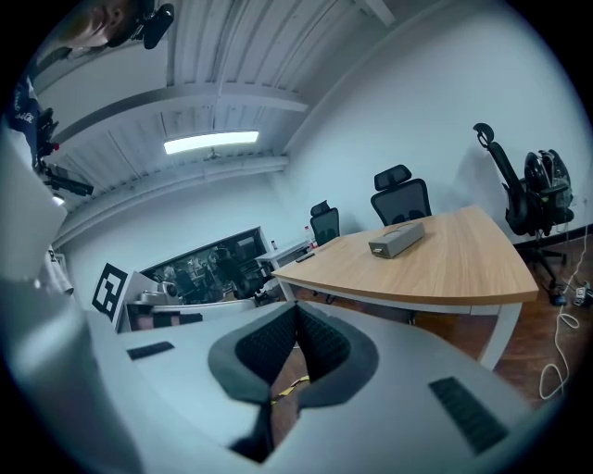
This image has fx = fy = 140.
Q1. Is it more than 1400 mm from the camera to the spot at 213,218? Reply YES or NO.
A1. YES

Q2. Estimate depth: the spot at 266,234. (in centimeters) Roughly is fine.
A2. 302 cm

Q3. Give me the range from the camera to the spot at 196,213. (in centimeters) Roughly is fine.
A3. 237 cm

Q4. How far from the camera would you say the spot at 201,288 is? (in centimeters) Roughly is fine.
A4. 235 cm

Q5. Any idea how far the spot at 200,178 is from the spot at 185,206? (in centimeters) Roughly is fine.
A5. 69 cm

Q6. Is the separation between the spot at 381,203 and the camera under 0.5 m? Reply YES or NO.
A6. NO

